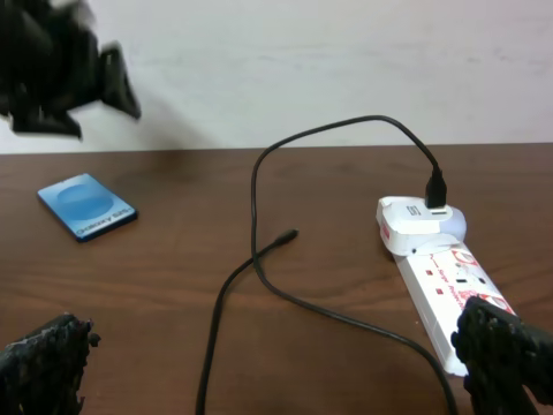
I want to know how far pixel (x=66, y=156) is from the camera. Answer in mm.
599 millimetres.

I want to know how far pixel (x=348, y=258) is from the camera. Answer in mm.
374 millimetres.

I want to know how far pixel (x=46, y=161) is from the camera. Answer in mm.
584 millimetres.

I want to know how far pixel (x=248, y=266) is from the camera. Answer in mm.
367 millimetres.

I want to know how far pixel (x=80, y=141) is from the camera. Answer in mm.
602 millimetres.

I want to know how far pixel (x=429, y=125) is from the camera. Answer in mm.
595 millimetres.

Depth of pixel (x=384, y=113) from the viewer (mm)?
584 millimetres.

